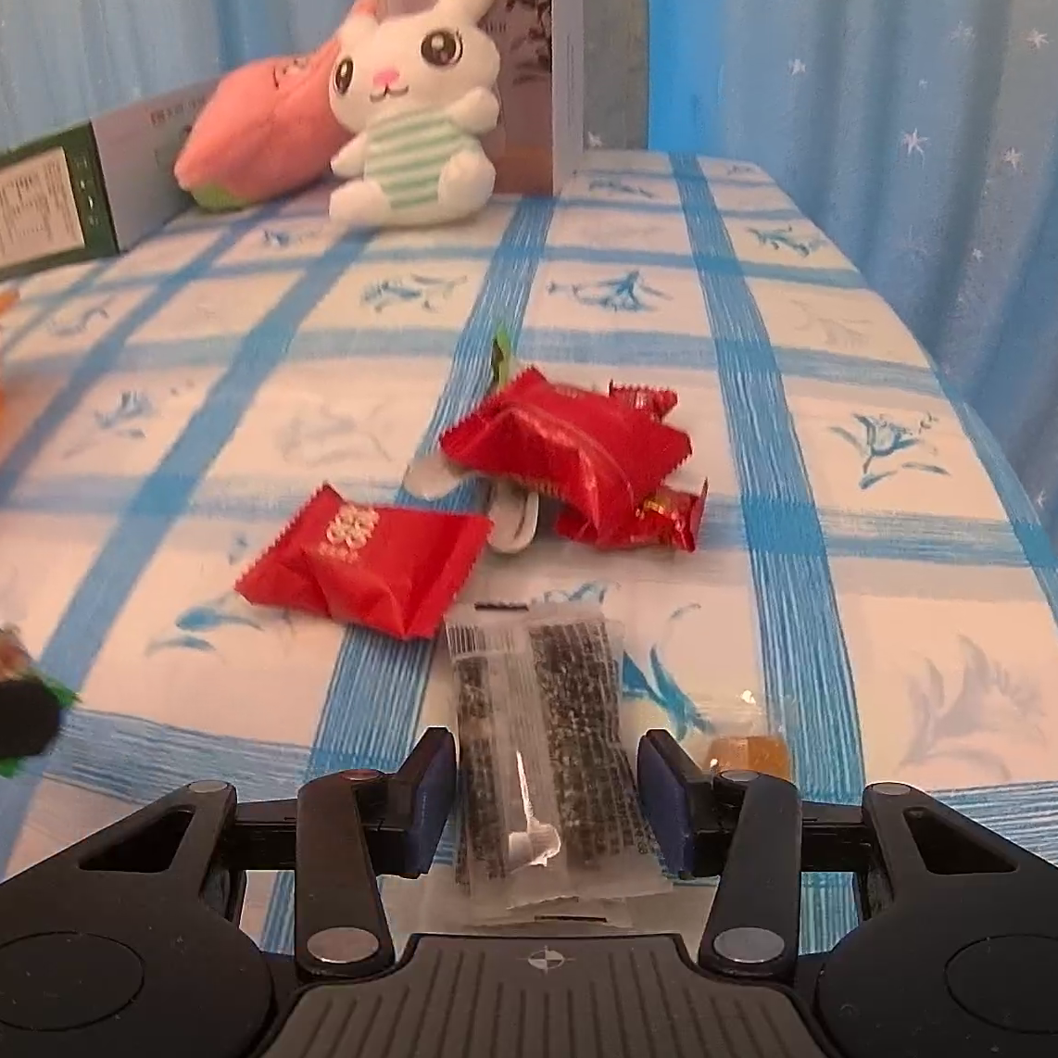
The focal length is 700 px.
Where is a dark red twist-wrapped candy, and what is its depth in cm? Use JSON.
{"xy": [384, 568], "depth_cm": 19.0}
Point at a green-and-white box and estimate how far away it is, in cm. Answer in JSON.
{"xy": [85, 192], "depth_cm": 41.2}
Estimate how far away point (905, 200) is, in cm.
54.8
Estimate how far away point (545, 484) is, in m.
0.21
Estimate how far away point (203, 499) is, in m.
0.25
